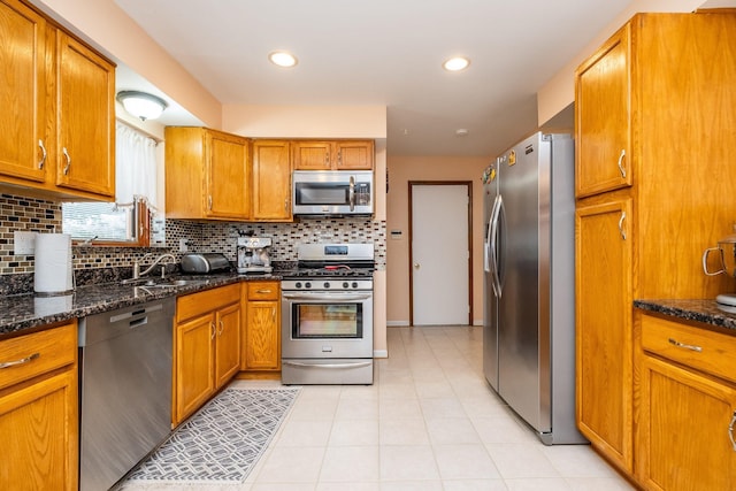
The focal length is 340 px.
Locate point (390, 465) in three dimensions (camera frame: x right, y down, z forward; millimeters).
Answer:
(116, 1137, 1743)

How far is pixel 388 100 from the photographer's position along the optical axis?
3025 millimetres

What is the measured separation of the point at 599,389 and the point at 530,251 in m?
0.77

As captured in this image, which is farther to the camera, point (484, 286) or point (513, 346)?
point (484, 286)

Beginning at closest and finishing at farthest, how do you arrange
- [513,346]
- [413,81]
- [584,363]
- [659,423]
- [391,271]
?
[659,423]
[584,363]
[513,346]
[413,81]
[391,271]

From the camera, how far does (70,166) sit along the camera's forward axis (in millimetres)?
1605

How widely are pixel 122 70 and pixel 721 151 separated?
3033 mm

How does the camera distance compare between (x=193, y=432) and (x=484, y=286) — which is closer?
(x=193, y=432)

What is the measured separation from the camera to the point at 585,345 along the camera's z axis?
1790 mm

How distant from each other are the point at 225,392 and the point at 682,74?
3333mm

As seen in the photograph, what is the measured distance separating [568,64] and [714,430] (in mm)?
2306

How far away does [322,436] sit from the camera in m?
2.02

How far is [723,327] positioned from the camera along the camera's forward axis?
1083 millimetres

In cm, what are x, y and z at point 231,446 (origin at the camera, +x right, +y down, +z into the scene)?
(-77, 114, 191)

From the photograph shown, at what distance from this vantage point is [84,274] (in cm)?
204

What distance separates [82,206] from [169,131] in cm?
101

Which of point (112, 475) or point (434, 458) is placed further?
point (434, 458)

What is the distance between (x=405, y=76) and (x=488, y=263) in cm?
157

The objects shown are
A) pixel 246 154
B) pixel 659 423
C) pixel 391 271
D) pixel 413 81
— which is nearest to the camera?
pixel 659 423

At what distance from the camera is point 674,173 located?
4.70 feet

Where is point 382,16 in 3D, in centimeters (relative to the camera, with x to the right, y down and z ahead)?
(8, -131, 193)

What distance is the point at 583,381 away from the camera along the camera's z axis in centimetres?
181

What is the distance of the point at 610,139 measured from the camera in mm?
1589
